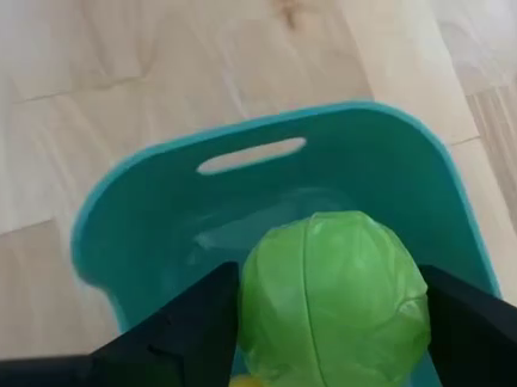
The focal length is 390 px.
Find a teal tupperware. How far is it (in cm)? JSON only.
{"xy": [172, 220], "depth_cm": 14.1}
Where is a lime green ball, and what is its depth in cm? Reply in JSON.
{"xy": [337, 332], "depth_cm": 9.3}
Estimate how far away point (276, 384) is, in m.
0.098
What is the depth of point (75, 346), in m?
0.137
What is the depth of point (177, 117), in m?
0.156
